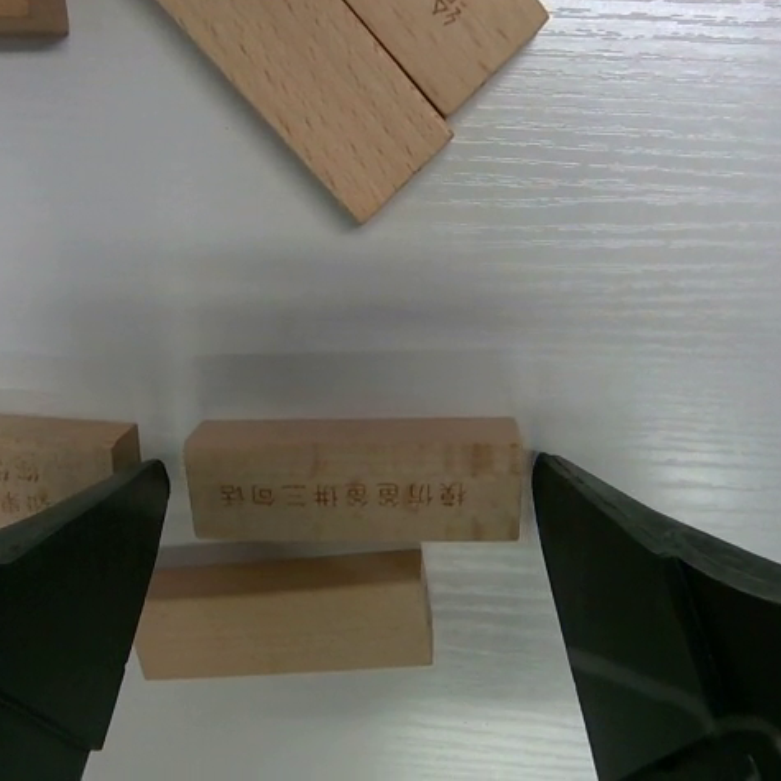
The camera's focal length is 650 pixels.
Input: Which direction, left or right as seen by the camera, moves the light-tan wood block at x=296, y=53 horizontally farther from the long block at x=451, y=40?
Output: left
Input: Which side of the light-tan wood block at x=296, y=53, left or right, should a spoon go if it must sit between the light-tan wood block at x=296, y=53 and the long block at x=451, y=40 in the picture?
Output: right
